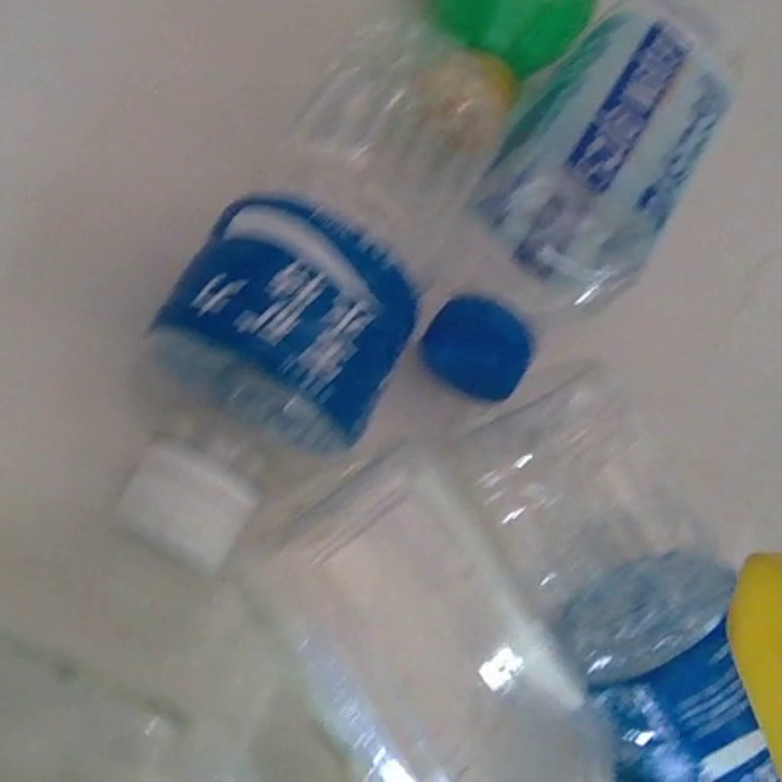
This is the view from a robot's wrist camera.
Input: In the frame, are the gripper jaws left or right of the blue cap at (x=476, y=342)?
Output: Left
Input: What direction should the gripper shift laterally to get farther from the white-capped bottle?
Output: Right
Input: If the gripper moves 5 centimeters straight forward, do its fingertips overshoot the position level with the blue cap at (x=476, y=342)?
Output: No
